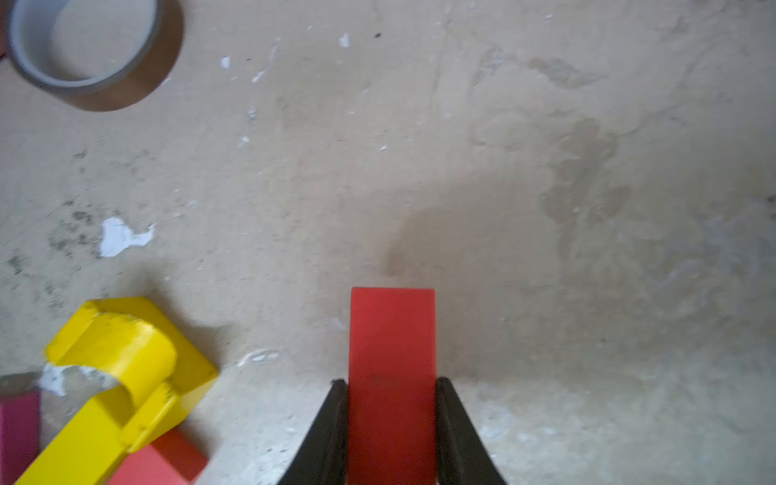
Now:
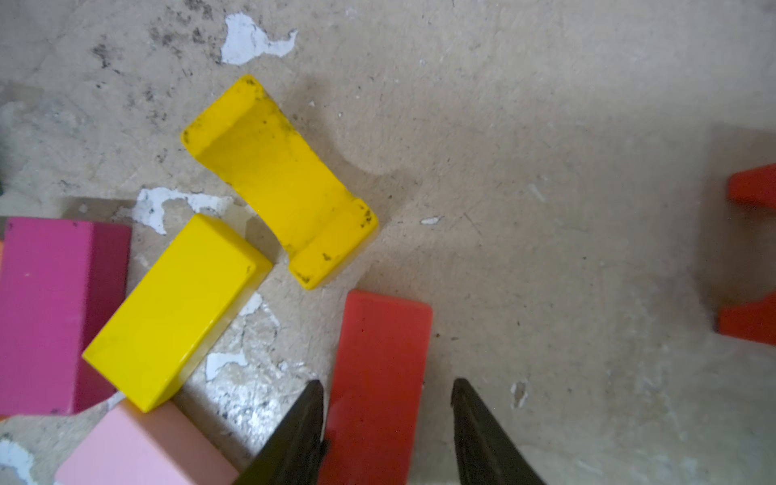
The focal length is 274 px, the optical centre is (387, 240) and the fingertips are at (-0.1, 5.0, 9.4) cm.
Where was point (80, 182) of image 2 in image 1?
[2, 364]
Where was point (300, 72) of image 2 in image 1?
[157, 255]
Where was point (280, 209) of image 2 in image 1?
[129, 379]
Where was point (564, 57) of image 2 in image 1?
[353, 212]
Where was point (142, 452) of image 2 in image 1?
out of view
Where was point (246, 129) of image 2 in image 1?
[93, 334]
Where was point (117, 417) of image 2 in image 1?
out of view
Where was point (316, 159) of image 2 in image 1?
[157, 335]
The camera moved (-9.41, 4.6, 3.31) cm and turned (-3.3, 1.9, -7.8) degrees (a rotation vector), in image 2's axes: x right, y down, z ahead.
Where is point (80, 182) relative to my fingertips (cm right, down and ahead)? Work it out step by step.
Same point in image 1: (2, 364)
Lens distortion: small, but non-square pixels can throw off triangulation
Depth by eye ≈ 10.7 cm
Right of the camera ≈ -12.0 cm
Down from the camera ≈ -2.1 cm
From the fingertips = (right, down, depth) - fingertips = (-12.0, -2.1, 10.7) - (-0.1, 5.0, 9.4) = (-11.9, -7.1, 1.3) cm
If I closed now, would that point be between the fingertips? no
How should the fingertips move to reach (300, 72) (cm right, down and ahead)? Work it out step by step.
Same point in image 1: (157, 255)
Lens distortion: small
Corrected for the turn = (157, 255) rotated by (3.3, -1.9, 7.8) degrees = (142, 207)
Shift in x = 142 - 300 = -158 px
Pixels from centre = 142 - 387 = -245 px
Depth = (focal length · move right - pixels from centre · move ahead) / shift = (274 · (-9.41) - (-245) · 3.31) / (-158) = (-2578.34 - (-810.95)) / (-158) = -1767.39 / (-158) = 11.2 cm
Right of the camera ≈ -3.5 cm
Down from the camera ≈ -6.5 cm
From the fingertips = (right, down, depth) - fingertips = (-3.5, -6.5, 11.2) - (-0.1, 5.0, 9.4) = (-3.4, -11.5, 1.8) cm
If I closed now, would that point be between the fingertips? no
